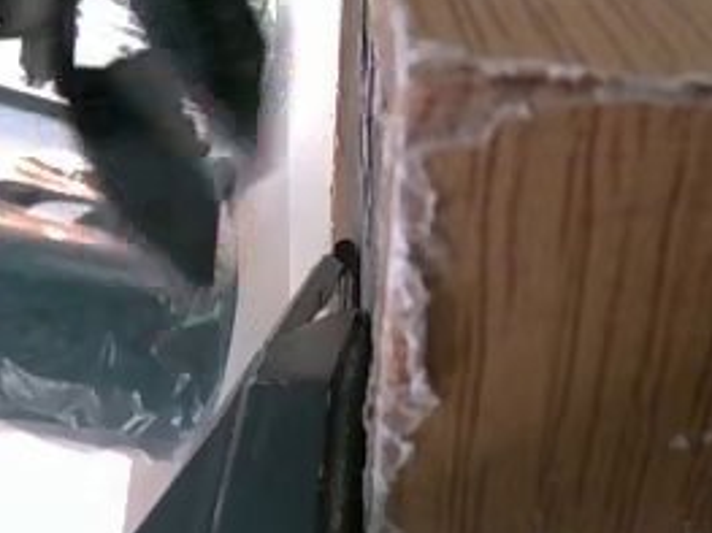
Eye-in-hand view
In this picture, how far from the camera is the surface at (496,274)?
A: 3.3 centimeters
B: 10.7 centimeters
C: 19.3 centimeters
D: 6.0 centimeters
D
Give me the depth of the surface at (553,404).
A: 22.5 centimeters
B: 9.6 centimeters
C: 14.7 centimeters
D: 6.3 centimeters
D
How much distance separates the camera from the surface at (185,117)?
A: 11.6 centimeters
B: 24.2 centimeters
B
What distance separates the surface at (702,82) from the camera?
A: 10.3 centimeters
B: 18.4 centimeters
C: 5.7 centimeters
C
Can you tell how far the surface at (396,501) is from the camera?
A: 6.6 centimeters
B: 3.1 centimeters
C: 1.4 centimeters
A
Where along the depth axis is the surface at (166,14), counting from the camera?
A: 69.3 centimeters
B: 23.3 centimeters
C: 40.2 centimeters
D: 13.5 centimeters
B
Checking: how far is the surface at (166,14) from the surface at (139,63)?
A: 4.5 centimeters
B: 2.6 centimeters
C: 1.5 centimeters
C
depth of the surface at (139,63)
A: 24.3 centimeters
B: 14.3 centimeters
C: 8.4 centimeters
A
